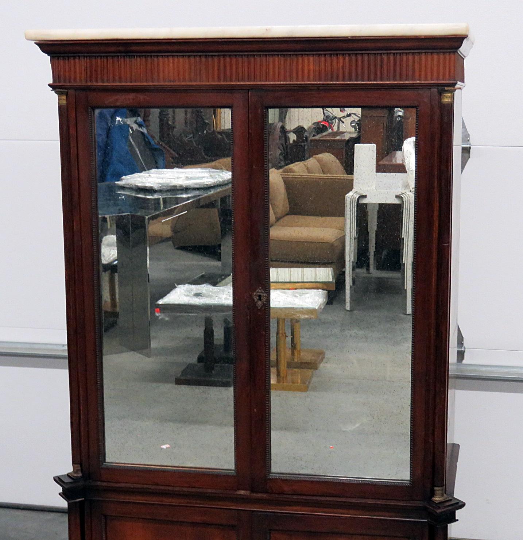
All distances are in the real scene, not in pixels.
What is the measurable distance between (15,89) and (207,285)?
130 cm

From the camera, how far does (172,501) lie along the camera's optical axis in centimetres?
225

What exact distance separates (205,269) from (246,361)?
27cm

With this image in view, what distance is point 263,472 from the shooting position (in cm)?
219

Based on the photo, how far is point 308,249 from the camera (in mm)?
2084

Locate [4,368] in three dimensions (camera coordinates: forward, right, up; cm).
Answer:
(311, -102, -39)

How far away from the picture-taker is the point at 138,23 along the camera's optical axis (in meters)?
2.81

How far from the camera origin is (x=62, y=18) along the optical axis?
9.36 ft

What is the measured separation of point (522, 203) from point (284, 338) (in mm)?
1046

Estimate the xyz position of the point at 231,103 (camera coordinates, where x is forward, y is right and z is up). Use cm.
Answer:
(204, -8, 43)

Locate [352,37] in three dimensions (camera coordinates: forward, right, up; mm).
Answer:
(1924, 222, 567)

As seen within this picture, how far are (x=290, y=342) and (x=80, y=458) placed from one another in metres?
0.71

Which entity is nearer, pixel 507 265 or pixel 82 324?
pixel 82 324

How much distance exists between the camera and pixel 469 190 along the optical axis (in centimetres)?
268

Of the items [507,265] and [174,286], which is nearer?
[174,286]

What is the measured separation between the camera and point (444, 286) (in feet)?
6.64

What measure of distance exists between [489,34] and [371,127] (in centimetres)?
86

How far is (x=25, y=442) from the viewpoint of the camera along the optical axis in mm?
3160

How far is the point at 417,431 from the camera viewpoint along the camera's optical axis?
2094 mm

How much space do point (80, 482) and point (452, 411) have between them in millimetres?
1110

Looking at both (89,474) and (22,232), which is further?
(22,232)
